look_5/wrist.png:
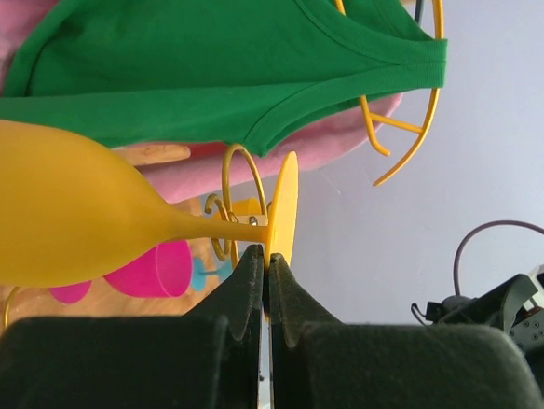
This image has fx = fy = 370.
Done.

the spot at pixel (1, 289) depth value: 39.9 cm
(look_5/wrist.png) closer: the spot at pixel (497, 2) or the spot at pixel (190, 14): the spot at pixel (190, 14)
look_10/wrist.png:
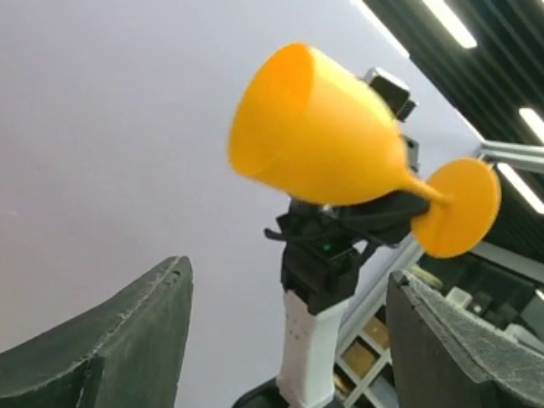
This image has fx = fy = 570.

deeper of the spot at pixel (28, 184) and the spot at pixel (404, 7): the spot at pixel (404, 7)
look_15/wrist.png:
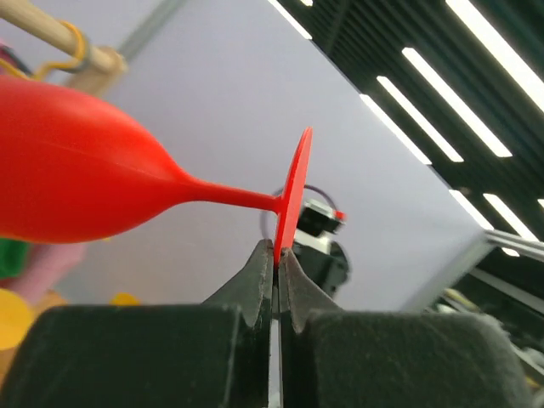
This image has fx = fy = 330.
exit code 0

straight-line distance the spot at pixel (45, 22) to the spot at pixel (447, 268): 97.6 cm
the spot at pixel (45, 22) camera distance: 35.7 cm
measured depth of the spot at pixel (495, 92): 227.5 cm
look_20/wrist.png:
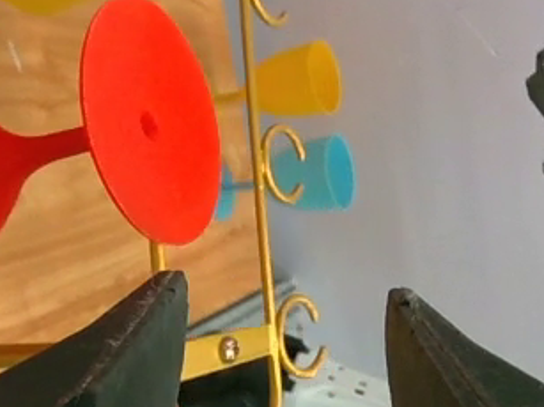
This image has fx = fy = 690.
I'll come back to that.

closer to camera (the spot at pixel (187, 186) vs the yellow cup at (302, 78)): the spot at pixel (187, 186)
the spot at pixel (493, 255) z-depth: 86.5 cm
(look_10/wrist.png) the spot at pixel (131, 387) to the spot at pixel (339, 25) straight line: 89.4 cm
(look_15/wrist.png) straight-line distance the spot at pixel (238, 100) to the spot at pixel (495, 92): 221.1 cm
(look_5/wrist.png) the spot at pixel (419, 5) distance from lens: 35.4 cm
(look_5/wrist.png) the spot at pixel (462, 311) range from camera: 38.0 cm
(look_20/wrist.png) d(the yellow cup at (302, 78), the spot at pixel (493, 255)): 33.7 cm
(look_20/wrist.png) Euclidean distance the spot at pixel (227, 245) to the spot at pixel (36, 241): 30.6 cm
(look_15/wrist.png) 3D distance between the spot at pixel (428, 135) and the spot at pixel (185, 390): 377.3 cm
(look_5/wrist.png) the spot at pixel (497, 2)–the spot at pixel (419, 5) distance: 48.8 cm
